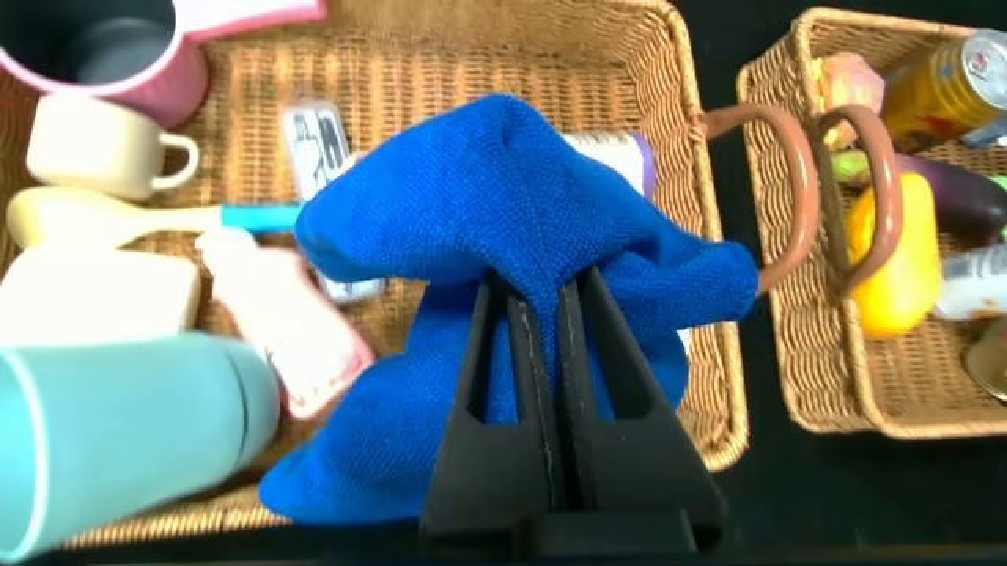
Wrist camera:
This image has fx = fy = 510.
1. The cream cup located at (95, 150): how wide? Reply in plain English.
From the image, the width of the cream cup located at (95, 150) is estimated at 0.045 meters.
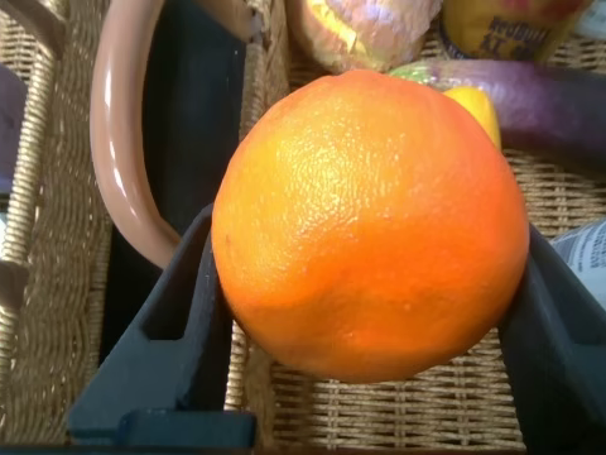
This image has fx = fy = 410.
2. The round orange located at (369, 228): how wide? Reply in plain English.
From the image, the width of the round orange located at (369, 228) is estimated at 0.067 meters.
